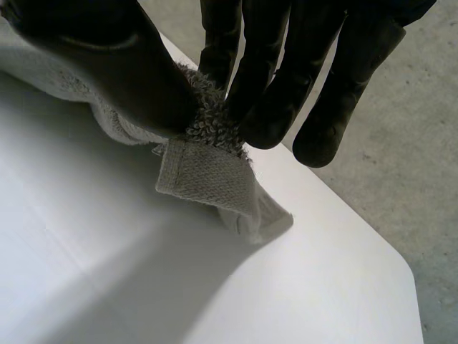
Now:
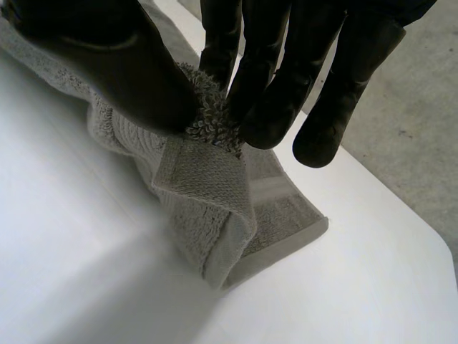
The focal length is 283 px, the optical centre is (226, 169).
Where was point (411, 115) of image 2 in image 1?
[374, 141]
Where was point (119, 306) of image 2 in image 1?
out of view
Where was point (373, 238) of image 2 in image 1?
[339, 266]
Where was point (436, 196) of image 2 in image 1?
[398, 219]
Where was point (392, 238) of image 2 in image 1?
[358, 264]
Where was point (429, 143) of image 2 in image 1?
[390, 168]
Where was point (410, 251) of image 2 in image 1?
[375, 276]
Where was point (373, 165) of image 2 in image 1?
[339, 188]
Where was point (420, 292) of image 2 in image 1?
[384, 320]
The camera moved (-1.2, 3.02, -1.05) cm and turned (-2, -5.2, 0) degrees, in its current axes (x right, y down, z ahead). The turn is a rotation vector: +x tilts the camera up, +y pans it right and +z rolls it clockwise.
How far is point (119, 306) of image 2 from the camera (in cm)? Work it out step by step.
Same point in image 1: out of view, so can't triangulate
Estimated depth ≈ 19.8 cm
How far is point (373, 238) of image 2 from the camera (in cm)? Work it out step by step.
Same point in image 1: (339, 266)
Lens distortion: small
With the camera's turn undone = (339, 266) rotated by (2, 5.2, 0) degrees = (368, 259)
Shift in y = 259 - 238 = 21 px
Pixels from centre = 259 - 169 = 90 px
Depth = (focal length * move down - pixels from centre * move ahead) / shift = (283 * 3.02 - 90 * (-1.05)) / 21 = (854.66 - (-94.5)) / 21 = 949.16 / 21 = 45.2 cm
